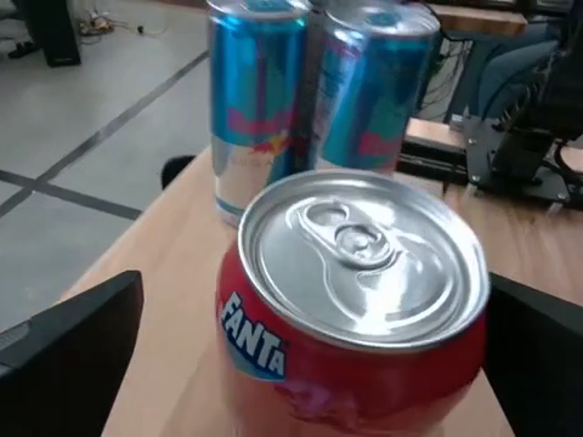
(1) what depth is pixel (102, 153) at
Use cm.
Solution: 195.2 centimeters
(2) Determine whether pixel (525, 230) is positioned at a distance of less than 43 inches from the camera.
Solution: yes
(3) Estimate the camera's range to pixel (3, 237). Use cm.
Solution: 146.3 centimeters
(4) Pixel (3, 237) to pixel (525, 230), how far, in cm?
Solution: 172.3 centimeters
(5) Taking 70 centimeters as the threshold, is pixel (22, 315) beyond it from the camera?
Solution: yes
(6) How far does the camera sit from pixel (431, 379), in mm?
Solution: 80 millimeters
